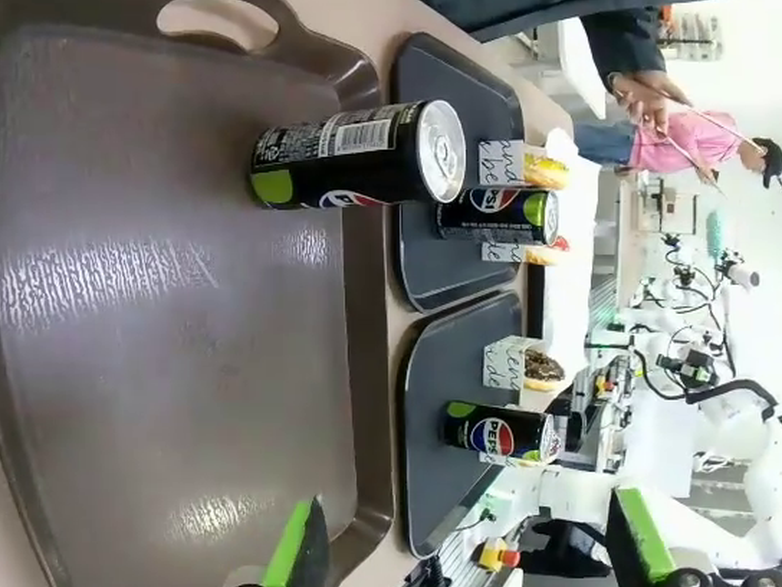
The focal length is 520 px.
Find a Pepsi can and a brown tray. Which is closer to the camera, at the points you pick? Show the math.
Pepsi can: at (508, 433), depth ~ 52.3 cm
Brown tray: at (181, 387), depth ~ 25.5 cm
Comparison: 25.5 < 52.3
Answer: brown tray
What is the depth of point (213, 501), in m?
0.279
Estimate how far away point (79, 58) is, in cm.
17.1
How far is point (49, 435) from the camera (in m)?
0.184
